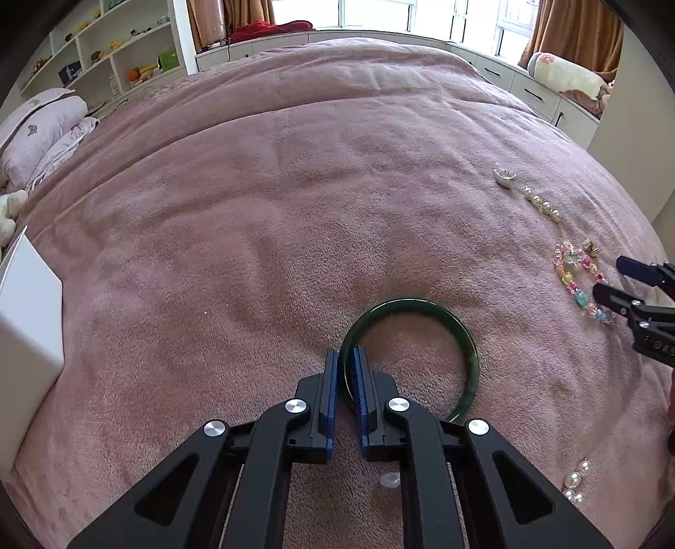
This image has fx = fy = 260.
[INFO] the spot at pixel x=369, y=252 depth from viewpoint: 15.6 centimetres
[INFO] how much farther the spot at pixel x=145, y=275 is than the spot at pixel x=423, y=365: 3.4 centimetres
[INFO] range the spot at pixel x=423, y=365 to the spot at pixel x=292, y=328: 6.9 centimetres
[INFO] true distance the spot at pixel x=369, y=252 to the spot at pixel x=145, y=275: 16.5 centimetres
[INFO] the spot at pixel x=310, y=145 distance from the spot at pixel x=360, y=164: 6.2 centimetres
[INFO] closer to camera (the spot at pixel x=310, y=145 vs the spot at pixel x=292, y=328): The spot at pixel x=292, y=328
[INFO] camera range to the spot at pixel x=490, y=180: 20.2 centimetres
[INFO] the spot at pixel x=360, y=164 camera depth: 20.6 centimetres
